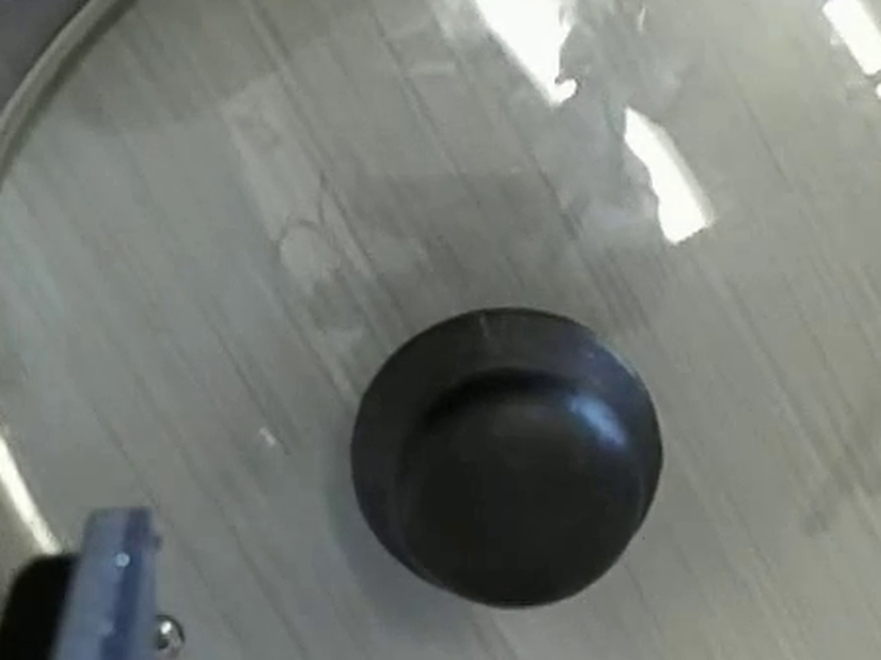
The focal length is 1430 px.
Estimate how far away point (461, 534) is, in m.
0.262
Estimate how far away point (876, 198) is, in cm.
30.3
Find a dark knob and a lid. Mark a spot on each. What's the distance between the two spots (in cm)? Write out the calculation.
Dark knob: pixel (506, 418), depth ≈ 25.7 cm
Lid: pixel (524, 266), depth ≈ 31.3 cm
Difference across the image ≈ 3.5 cm
Depth difference = 31.3 − 25.7 = 5.6 cm
Total distance = √(difference across the image² + depth difference²) = √(3.5² + 5.6²) = 6.6 cm
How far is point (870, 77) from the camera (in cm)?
29.7
